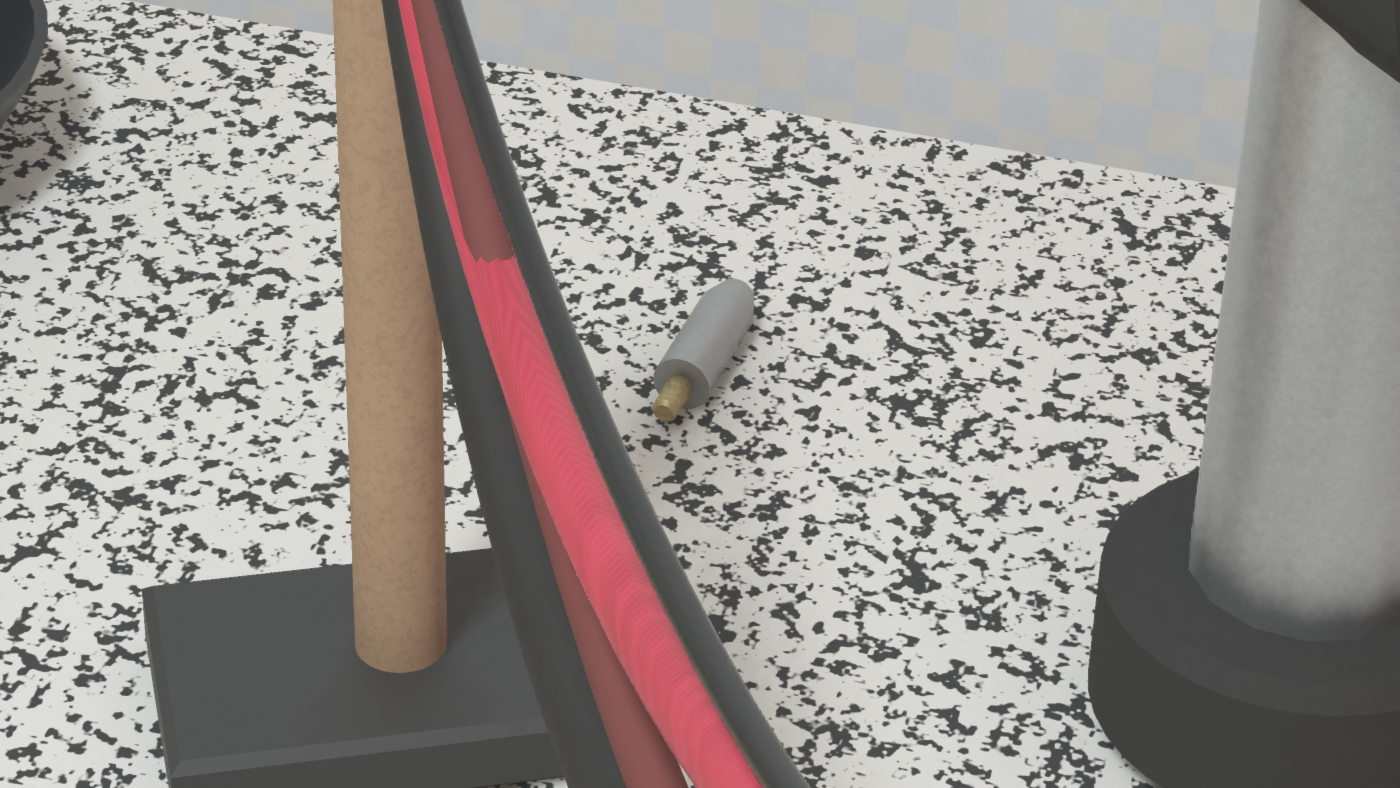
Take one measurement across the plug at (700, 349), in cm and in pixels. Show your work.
Real span: about 1.2 cm
Opposite edges: (677, 335), (726, 365)
Span in the image = sqrt((726 - 677)^2 + (365 - 335)^2) = 57 px
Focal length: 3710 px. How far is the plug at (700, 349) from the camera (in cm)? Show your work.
Distance from the camera = focal length * real span / span in the image = 3710 * 1.2 / 57 = 78.1 cm
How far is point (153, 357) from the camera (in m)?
0.79
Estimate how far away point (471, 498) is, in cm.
75.0
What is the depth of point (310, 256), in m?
0.82
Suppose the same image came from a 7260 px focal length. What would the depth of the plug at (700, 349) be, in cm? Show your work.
Distance from the camera = focal length * real span / span in the image = 7260 * 1.2 / 57 = 152.8 cm
